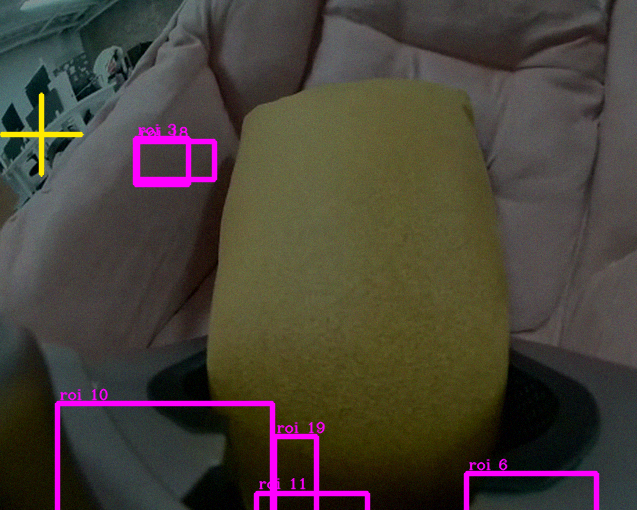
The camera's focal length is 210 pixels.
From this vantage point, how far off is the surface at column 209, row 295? about 20.9 cm
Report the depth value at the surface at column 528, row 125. about 10.6 cm
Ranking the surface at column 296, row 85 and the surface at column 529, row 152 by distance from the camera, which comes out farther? the surface at column 296, row 85
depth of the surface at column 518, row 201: about 12.8 cm
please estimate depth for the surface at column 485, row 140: about 13.5 cm
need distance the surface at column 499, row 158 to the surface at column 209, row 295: about 31.3 cm
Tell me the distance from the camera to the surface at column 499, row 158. about 13.2 cm
